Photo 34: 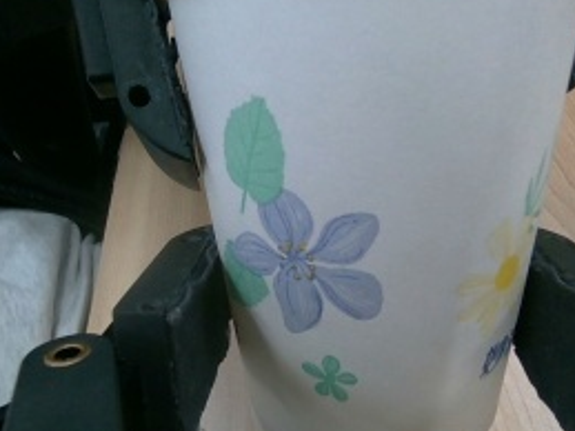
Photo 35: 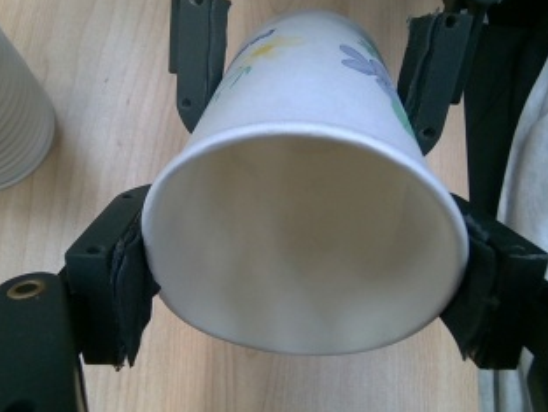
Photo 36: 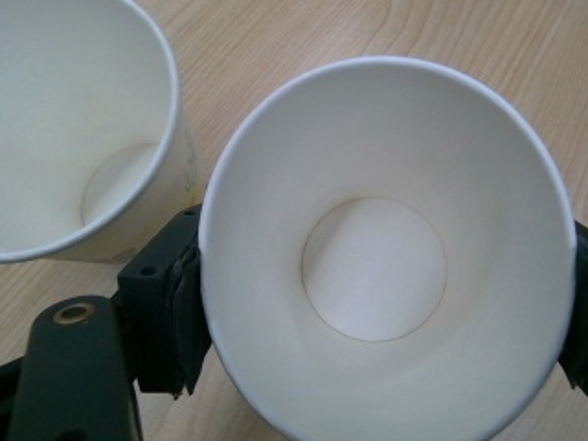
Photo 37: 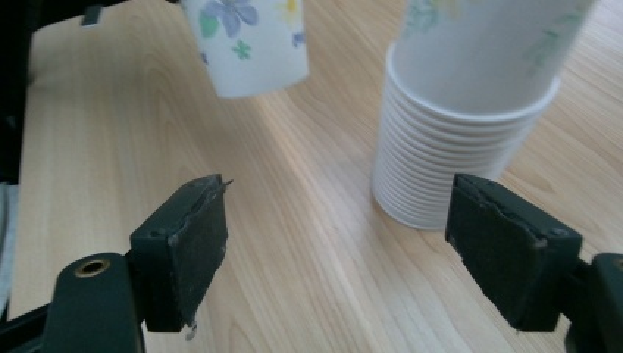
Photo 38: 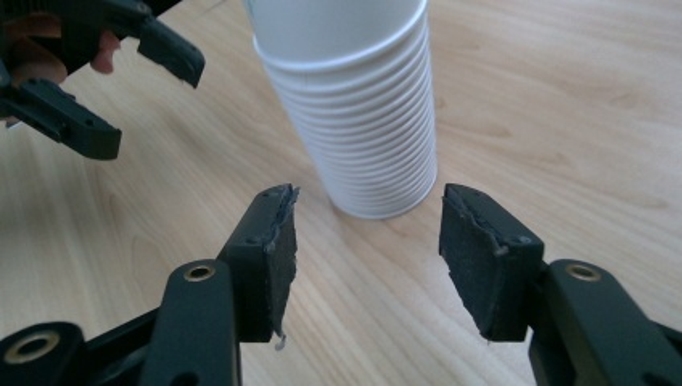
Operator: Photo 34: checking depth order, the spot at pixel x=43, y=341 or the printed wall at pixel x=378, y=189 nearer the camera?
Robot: The printed wall at pixel x=378, y=189
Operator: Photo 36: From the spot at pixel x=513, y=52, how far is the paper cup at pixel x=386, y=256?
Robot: Approx. 13.3 cm
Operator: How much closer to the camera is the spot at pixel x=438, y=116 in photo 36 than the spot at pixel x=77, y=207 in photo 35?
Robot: 10.1 cm
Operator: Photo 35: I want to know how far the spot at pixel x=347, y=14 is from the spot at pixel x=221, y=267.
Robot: Approx. 21.6 cm
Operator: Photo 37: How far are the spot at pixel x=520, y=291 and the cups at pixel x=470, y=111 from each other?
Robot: Approx. 7.8 cm
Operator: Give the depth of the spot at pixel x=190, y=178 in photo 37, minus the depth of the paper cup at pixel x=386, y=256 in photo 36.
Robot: 11.0 cm
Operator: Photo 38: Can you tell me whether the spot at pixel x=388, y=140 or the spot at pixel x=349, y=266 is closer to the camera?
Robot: The spot at pixel x=388, y=140
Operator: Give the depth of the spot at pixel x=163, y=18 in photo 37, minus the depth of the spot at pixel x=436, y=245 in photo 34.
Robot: 32.8 cm
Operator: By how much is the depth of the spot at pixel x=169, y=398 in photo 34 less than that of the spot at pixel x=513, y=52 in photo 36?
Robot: 12.0 cm
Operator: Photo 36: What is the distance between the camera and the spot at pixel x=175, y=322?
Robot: Approx. 7.1 cm
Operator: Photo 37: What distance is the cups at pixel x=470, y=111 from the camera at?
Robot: Approx. 12.6 cm
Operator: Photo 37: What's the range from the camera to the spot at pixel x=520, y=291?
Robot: Approx. 6.9 cm
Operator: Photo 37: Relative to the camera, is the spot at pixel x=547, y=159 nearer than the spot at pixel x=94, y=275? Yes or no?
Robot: No
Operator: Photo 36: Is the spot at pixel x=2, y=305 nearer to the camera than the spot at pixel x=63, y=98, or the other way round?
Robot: The spot at pixel x=63, y=98
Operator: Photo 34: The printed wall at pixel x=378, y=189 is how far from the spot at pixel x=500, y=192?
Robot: Approx. 1.7 cm
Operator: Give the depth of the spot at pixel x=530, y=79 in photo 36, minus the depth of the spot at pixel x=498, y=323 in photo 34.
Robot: 11.0 cm
